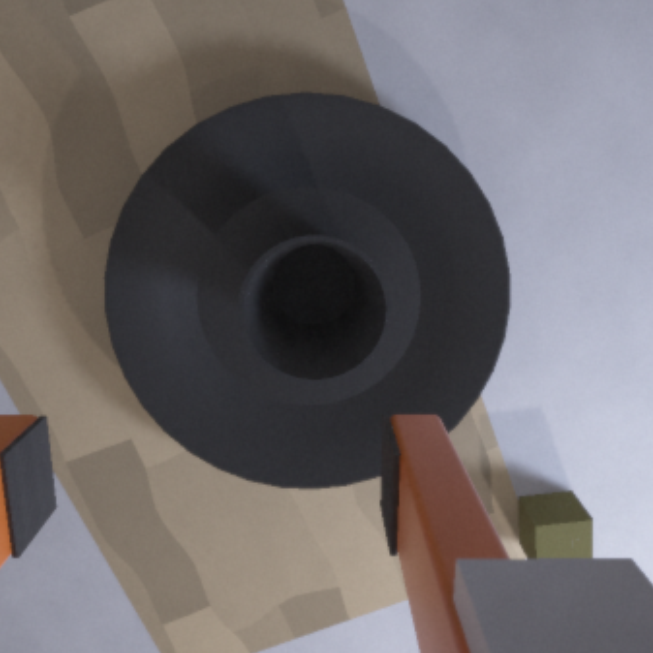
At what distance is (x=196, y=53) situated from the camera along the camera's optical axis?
1.379 ft

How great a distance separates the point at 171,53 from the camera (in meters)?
0.420

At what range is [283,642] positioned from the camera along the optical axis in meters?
0.537

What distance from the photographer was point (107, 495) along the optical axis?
498 millimetres

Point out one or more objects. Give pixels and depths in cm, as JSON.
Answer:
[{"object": "plate", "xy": [268, 200], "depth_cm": 44.1}, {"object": "cube", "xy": [555, 526], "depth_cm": 46.8}]

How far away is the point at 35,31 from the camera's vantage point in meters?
0.415

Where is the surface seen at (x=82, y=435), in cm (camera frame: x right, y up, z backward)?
(-17.4, -7.8, -48.5)

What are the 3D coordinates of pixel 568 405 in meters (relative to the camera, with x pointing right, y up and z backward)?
(0.175, -0.058, -0.489)

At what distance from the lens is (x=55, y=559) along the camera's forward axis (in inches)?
20.13

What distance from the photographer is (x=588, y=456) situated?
1.641 ft

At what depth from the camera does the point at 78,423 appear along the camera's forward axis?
0.482 meters

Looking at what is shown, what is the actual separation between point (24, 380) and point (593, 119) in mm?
417
